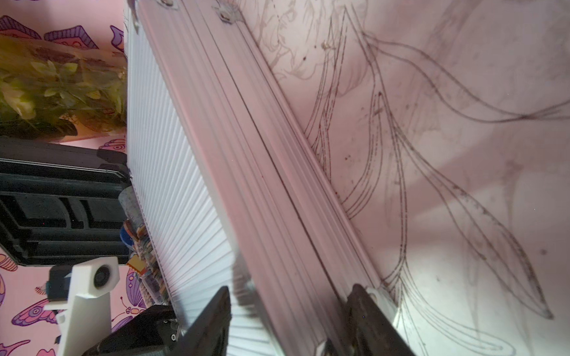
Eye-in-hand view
Query: Depth estimate for the surface at (233, 338), please. Roughly is fine. Answer in a sentence.
Result: The z-distance from the camera to the surface at (233, 338) is 116 millimeters.
Query: Depth estimate for the surface at (248, 137), please. Roughly is fine. Answer in a sentence.
Result: The z-distance from the camera to the surface at (248, 137) is 108 millimeters.
Query: Depth estimate for the surface at (367, 196), please. Roughly is fine. Answer in a sentence.
Result: The z-distance from the camera to the surface at (367, 196) is 113 millimeters.
Query: Depth estimate for the black case at (48, 201), please. Roughly is fine. Answer in a sentence.
Result: The z-distance from the camera to the black case at (48, 201) is 408 millimeters.
Query: Depth estimate for the surface at (397, 143), please. Roughly is fine. Answer in a sentence.
Result: The z-distance from the camera to the surface at (397, 143) is 97 millimeters.
Query: Depth estimate for the surface at (418, 201), please. Roughly is fine. Answer in a sentence.
Result: The z-distance from the camera to the surface at (418, 201) is 96 millimeters.
